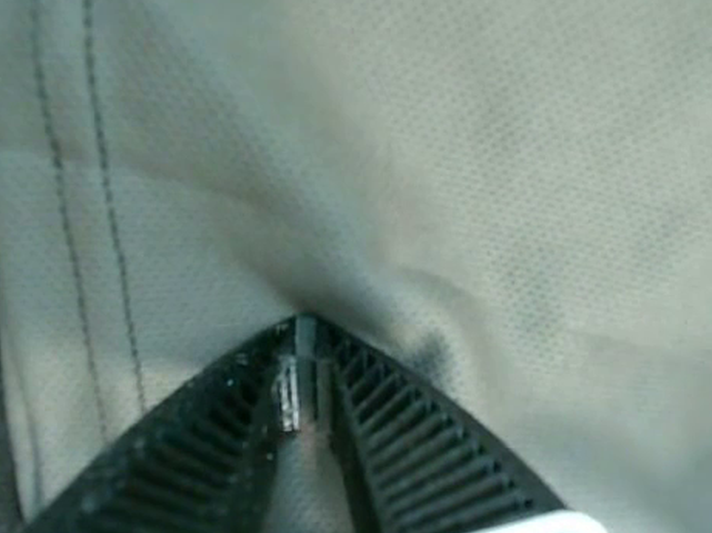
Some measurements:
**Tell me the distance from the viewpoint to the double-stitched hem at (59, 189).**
121 mm

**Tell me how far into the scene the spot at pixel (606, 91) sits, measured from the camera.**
126 mm

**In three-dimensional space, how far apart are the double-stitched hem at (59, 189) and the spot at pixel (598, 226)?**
96 mm

